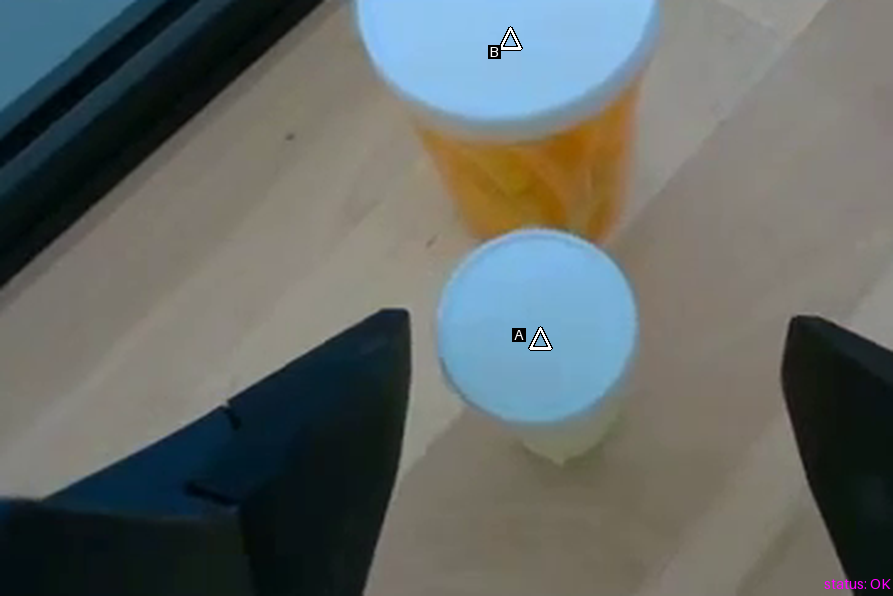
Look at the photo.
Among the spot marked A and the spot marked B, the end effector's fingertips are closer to the spot marked A.
